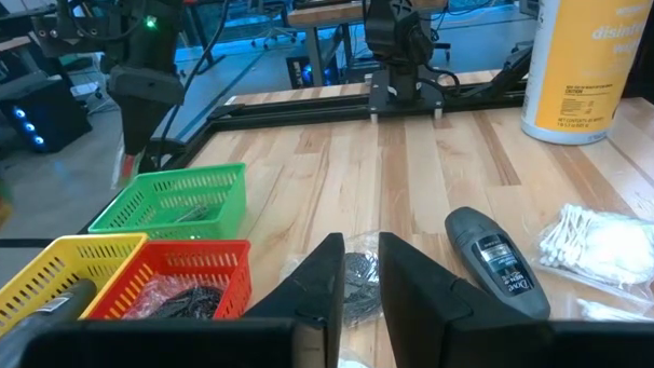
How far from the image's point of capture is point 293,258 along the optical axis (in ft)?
1.221

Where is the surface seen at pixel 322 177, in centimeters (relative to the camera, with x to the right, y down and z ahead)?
(-0.7, -0.9, 49.2)

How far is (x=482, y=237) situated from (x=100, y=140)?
3.609 meters

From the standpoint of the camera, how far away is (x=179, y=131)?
9.695ft

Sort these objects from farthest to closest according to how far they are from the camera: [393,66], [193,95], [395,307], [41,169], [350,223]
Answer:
[193,95] > [41,169] > [393,66] > [350,223] > [395,307]

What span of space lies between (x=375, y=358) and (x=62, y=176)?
3161 millimetres

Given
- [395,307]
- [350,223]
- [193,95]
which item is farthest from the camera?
[193,95]

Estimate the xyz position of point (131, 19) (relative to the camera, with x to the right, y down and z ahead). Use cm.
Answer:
(-17.8, -14.9, 31.9)

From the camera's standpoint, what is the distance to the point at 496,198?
396 millimetres

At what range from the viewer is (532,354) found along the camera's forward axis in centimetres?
3.8

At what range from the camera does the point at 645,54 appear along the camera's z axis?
0.499 meters

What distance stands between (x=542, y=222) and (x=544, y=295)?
11.0 centimetres

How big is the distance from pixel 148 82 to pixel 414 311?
0.302 meters

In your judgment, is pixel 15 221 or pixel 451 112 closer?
pixel 451 112

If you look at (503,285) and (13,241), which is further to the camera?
(13,241)

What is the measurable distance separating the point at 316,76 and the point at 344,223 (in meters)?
1.768

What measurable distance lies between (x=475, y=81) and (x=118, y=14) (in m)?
0.590

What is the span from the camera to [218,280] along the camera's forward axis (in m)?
0.335

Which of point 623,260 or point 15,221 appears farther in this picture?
point 15,221

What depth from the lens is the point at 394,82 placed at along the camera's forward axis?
22.95 inches

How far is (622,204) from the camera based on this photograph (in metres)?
0.353

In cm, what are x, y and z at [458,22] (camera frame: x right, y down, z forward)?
(156.3, -192.9, 412.6)

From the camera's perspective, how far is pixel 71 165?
2.806m
